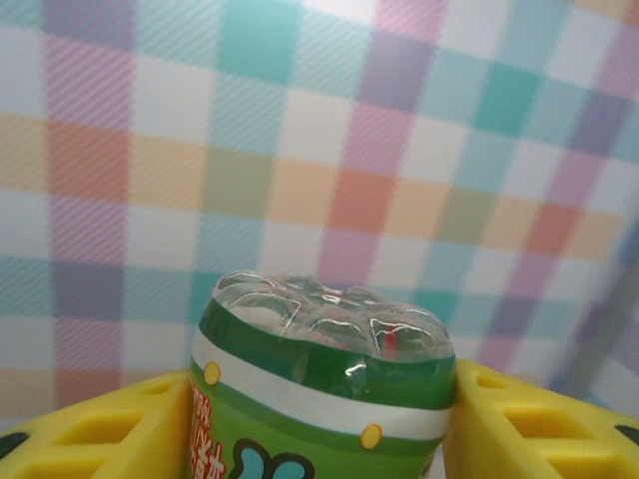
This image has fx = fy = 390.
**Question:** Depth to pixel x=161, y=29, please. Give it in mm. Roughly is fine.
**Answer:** 424 millimeters

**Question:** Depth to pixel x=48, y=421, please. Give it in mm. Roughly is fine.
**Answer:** 66 millimeters

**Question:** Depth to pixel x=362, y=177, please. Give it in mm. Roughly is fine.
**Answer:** 545 millimeters

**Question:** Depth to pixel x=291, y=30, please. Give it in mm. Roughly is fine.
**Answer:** 454 millimeters

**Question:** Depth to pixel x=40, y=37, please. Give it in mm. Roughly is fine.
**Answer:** 402 millimeters

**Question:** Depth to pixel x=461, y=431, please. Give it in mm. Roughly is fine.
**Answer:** 76 millimeters

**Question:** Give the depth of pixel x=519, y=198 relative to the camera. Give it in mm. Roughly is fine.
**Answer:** 619 millimeters

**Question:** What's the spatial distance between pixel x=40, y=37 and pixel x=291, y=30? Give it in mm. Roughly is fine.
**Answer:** 264 millimeters

